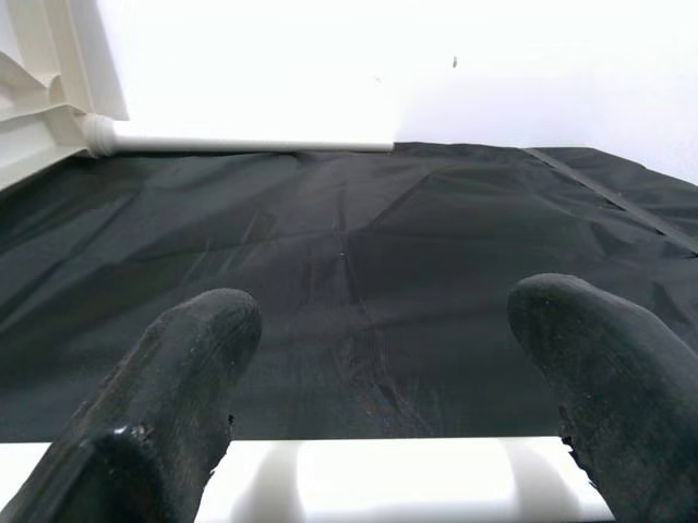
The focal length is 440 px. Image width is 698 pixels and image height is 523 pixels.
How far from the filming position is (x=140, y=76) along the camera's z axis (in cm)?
52.3

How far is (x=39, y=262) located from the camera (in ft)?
0.91

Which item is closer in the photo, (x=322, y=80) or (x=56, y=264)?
(x=56, y=264)

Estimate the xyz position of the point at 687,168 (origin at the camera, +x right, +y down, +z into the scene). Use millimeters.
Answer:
(448, -114, 578)

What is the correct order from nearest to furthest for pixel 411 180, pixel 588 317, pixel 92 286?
pixel 588 317 → pixel 92 286 → pixel 411 180

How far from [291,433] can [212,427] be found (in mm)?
89

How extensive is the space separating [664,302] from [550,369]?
0.22 m

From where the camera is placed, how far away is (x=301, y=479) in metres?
0.14

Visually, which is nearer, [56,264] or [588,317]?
[588,317]

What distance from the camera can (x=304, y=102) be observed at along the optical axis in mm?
537

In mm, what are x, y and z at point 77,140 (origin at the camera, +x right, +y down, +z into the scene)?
(-303, -129, 491)

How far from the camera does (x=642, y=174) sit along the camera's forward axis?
1.687ft

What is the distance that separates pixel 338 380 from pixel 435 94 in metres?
0.45

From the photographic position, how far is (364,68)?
0.53 meters

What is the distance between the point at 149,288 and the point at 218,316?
19.0 cm

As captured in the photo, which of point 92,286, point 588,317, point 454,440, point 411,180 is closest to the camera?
point 588,317

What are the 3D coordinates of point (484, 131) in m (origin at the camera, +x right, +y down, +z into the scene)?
(0.173, -0.157, 0.559)

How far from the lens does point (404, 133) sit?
556mm

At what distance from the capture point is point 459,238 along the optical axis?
32.6 cm

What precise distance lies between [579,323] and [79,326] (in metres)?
0.22

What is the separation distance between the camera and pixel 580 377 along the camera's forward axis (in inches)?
3.07

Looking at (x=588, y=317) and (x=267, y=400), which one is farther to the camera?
(x=267, y=400)

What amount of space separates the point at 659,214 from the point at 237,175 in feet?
1.33
